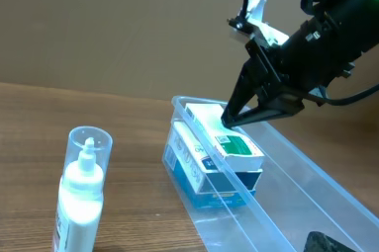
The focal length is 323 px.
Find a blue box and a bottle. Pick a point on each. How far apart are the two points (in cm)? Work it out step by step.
Blue box: at (201, 170), depth ≈ 35.9 cm
Bottle: at (78, 217), depth ≈ 21.4 cm
Offset across the image ≈ 10.6 cm
Depth offset = 35.9 - 21.4 = 14.5 cm
Straight-line distance = √(offset across the image² + depth offset²) = √(10.6² + 14.5²) = 18.0 cm
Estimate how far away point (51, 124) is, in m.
0.49
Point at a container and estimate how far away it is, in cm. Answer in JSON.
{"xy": [318, 222], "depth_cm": 35.6}
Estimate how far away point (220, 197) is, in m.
0.32
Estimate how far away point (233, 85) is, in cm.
71.8
